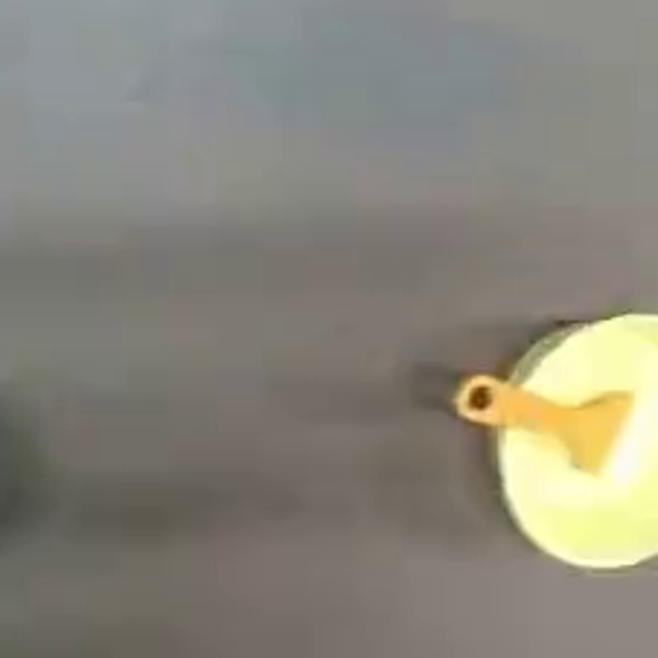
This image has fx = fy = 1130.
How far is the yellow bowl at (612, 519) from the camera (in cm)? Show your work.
Actual span ≈ 11.5 cm
Edge pixels: (618, 318), (618, 566)
Apparent span = 566 − 318 = 248 px
Distance = focal length × actual span ÷ apparent span = 1130 × 11.5 ÷ 248 = 52.4 cm
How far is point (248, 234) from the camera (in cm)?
46.8
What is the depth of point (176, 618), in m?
0.513
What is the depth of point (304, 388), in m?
0.497
